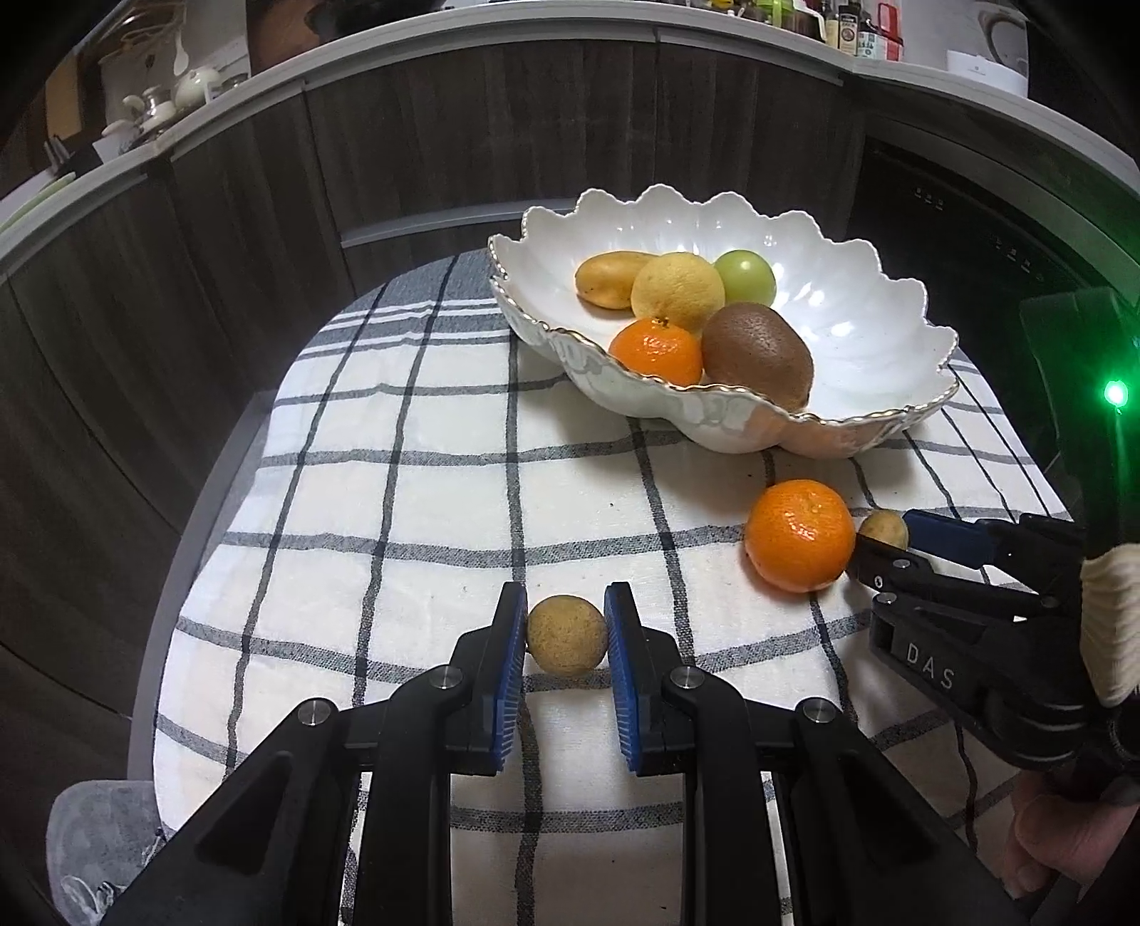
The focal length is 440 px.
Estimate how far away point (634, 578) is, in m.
0.168
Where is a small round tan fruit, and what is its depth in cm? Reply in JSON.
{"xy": [567, 636], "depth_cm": 10.2}
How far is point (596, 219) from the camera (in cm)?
29.0
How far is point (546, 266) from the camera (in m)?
0.262
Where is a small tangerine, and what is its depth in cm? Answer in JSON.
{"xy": [657, 351], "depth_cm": 19.4}
